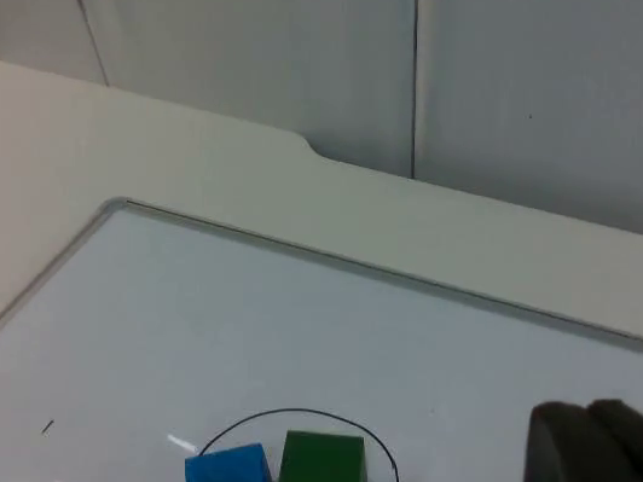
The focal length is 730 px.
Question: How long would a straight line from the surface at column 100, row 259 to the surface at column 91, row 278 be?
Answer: 2.4 cm

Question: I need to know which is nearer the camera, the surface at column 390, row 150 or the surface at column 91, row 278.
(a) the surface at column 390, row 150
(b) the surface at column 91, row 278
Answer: (b) the surface at column 91, row 278

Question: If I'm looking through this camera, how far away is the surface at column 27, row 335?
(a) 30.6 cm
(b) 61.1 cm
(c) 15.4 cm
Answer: (b) 61.1 cm

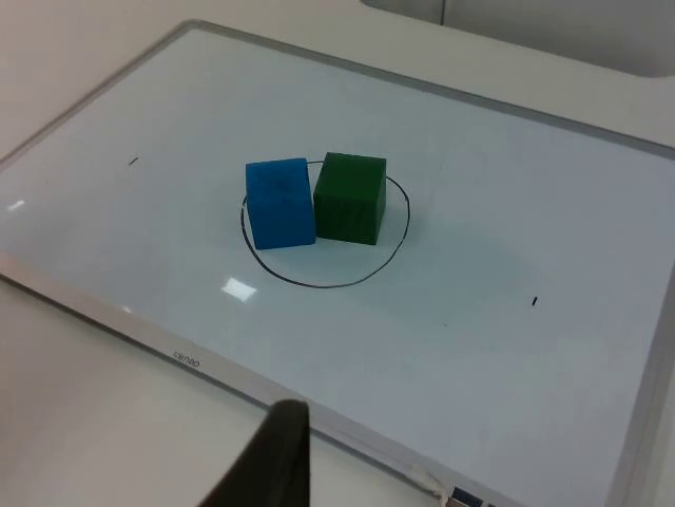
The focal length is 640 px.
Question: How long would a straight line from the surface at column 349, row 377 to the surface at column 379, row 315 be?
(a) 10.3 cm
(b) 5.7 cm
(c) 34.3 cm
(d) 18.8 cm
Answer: (b) 5.7 cm

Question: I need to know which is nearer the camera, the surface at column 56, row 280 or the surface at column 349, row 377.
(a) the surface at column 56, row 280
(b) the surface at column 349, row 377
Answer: (b) the surface at column 349, row 377

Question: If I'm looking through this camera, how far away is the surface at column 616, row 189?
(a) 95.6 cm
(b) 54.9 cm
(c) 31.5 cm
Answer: (b) 54.9 cm

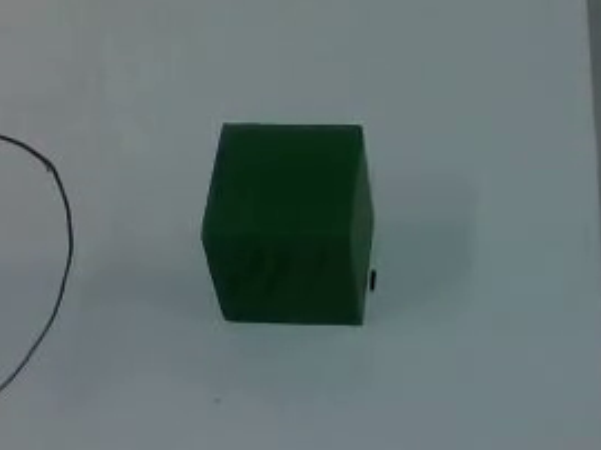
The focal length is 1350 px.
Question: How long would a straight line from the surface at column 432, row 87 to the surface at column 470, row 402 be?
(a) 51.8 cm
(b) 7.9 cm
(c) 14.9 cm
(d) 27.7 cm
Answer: (c) 14.9 cm

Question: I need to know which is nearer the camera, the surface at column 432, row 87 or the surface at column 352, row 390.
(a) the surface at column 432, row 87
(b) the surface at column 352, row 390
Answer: (b) the surface at column 352, row 390

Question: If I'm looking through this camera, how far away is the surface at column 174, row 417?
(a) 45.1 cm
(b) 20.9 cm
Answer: (a) 45.1 cm

